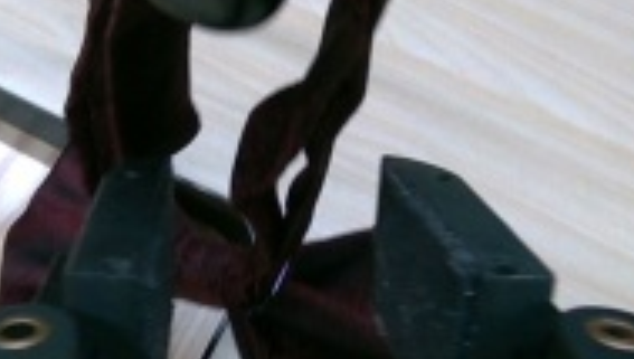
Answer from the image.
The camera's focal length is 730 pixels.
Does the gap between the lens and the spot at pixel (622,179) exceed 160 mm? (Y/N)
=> Y
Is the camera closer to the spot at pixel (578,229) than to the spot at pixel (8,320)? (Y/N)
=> N
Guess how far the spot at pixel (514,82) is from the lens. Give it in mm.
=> approx. 303 mm
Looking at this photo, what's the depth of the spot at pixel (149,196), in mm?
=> approx. 86 mm
